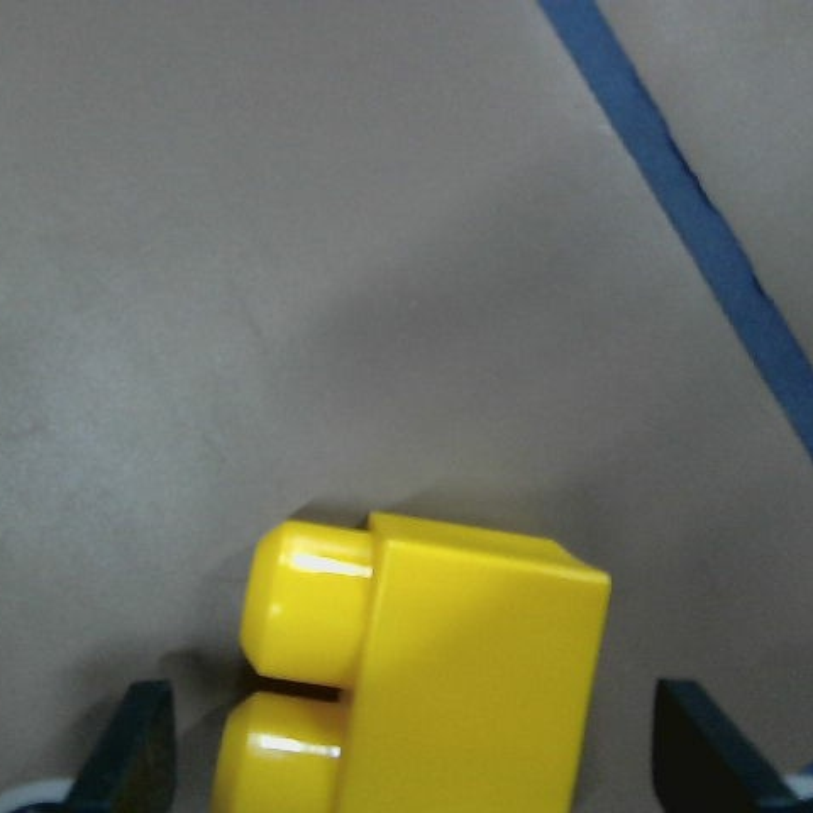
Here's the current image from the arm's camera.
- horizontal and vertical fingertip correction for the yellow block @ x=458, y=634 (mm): 4 right, 26 up
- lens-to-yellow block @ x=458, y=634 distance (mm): 124
